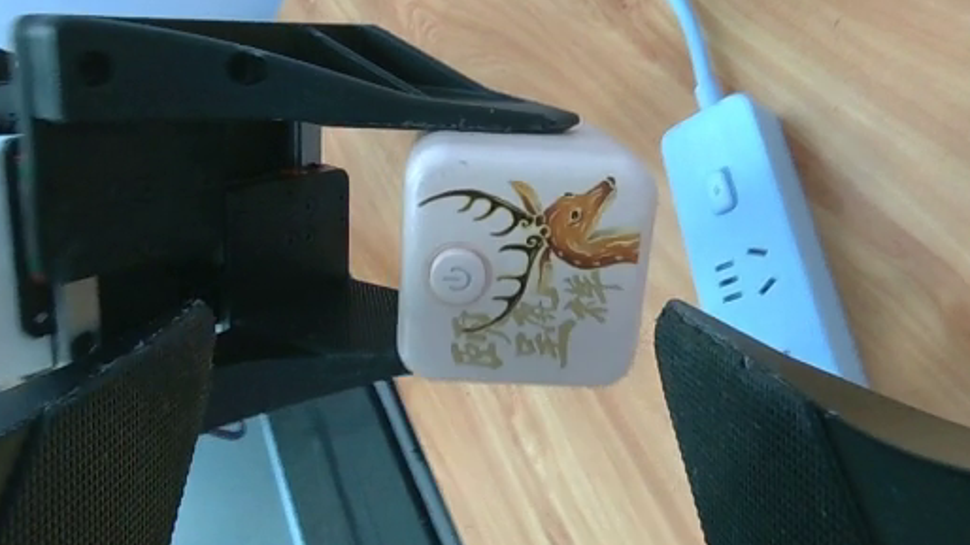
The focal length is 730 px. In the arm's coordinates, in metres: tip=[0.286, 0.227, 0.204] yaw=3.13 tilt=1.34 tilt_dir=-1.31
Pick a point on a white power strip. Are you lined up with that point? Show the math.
White power strip: pixel (755, 253)
Going straight down, the gripper lands at: (839, 395)
Error right in the picture ≈ -0.010 m
Error up in the picture ≈ 0.052 m
Picture right, in the arm's axes = (cos(yaw), sin(yaw)) = (cos(3.13), sin(3.13)) = (-1.000, 0.012)
Picture up, in the arm's axes = (-sin(yaw), cos(yaw)) = (-0.012, -1.000)
Move = error right × picture right + error up × picture up = -0.010 × (-1.000, 0.012) + 0.052 × (-0.012, -1.000) = (0.009, -0.052) m
Goal = tip + move = (0.286, 0.227) + (0.009, -0.052) = (0.295, 0.175) m
Length of the move = √(0.009² + (-0.052)²) = 0.053 m
Lined up (within 0.02 m)? 0.053 ≥ 0.02, so no
